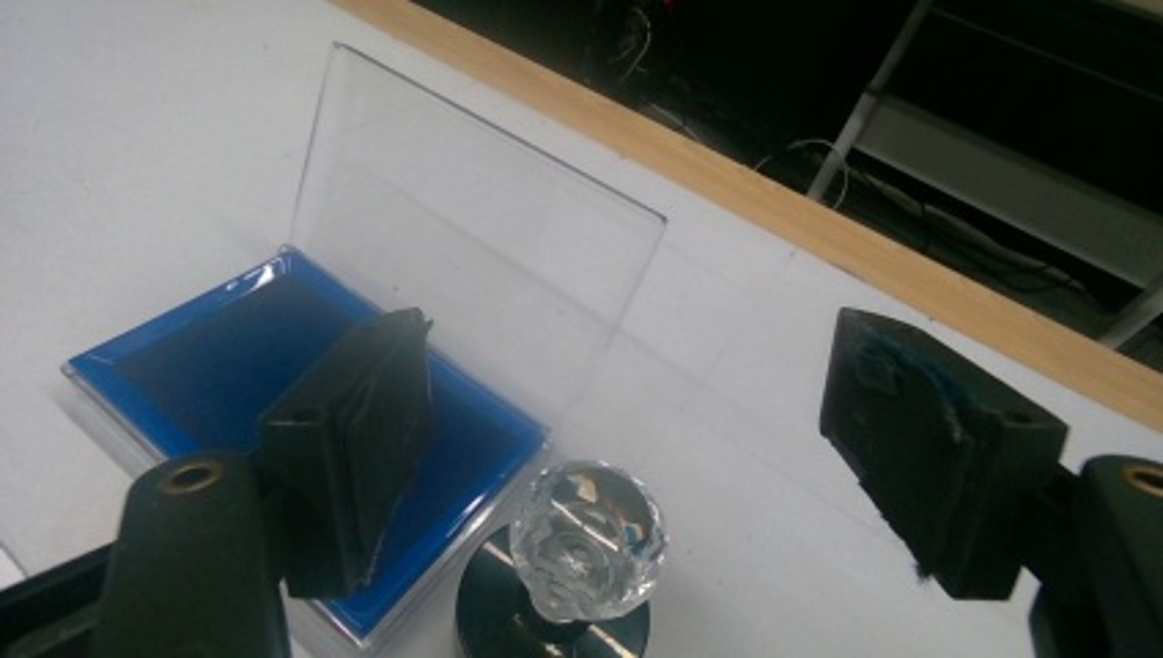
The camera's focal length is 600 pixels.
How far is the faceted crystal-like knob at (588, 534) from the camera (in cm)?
12.1
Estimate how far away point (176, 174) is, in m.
0.28
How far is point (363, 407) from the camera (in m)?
0.07
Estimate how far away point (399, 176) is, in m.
0.21
